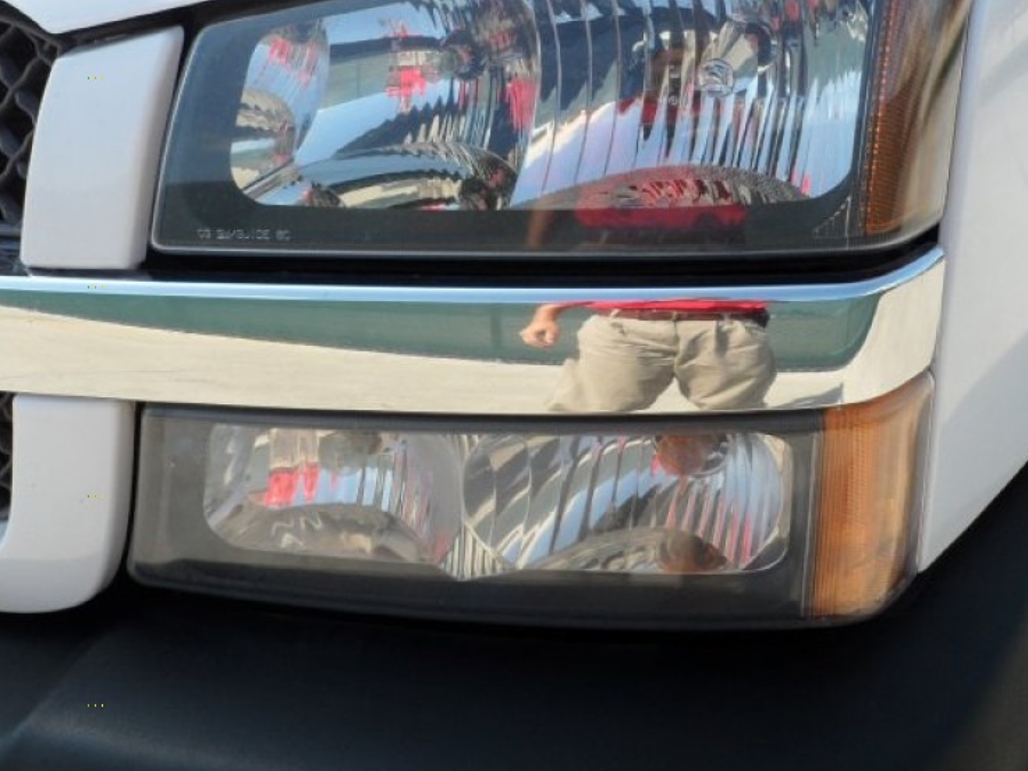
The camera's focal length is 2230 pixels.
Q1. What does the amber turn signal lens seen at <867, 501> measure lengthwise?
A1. 0.13 m

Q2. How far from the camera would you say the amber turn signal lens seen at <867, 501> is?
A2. 1.21 m

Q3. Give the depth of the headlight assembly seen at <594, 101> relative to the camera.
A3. 1.21 m

